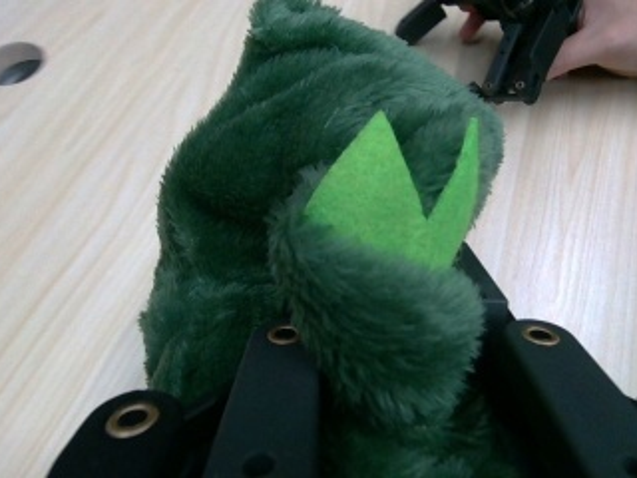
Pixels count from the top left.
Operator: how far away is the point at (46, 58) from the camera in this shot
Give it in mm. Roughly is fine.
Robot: 370
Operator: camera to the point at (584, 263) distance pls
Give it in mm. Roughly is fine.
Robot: 276
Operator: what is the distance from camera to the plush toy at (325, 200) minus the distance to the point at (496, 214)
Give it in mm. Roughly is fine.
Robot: -216
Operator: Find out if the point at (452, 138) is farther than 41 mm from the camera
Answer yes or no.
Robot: yes
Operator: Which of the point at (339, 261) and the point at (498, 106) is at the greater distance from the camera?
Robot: point at (498, 106)
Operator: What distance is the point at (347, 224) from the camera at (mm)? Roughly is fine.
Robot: 77
